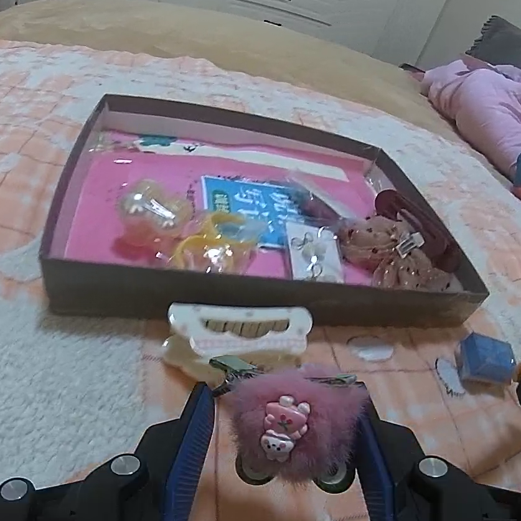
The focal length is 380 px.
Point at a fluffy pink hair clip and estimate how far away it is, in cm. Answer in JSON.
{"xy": [293, 417], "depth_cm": 9.1}
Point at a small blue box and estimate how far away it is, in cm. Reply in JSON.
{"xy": [487, 358], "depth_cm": 23.4}
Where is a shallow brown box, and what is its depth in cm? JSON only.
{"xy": [82, 289], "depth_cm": 16.8}
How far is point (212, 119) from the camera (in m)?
0.336
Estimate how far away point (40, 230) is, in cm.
21.0
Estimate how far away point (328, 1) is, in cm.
202.3
